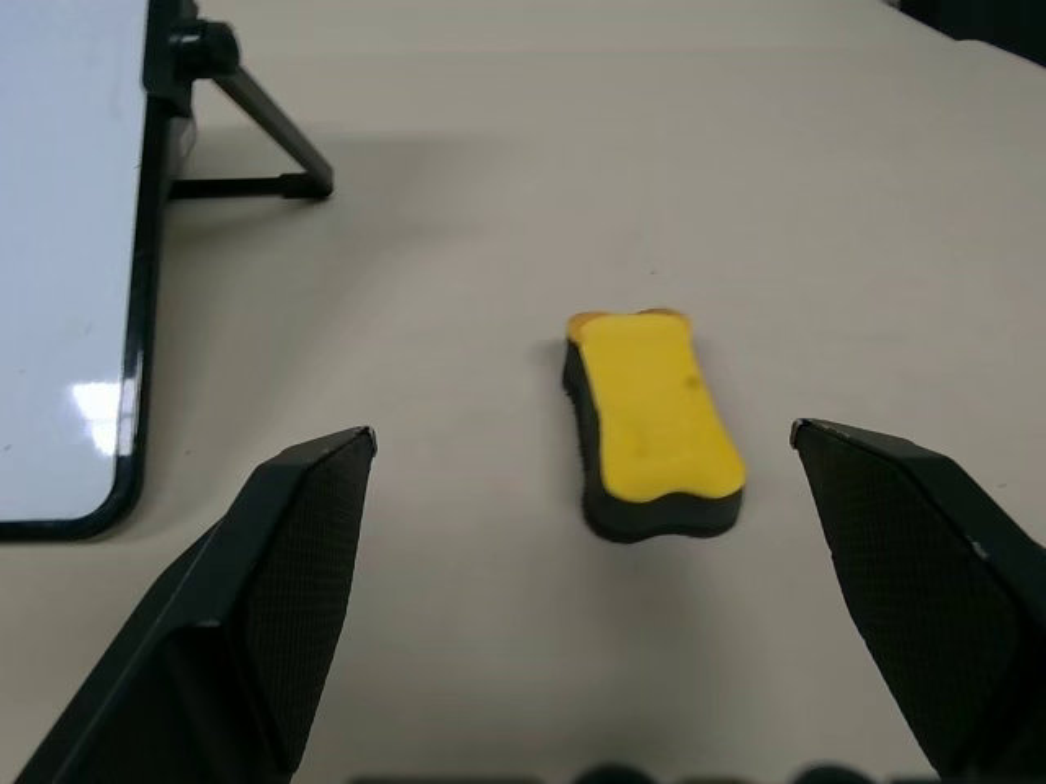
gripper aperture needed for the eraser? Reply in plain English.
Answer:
Best guess: 36 mm.
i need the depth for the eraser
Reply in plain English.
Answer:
159 mm from the camera.
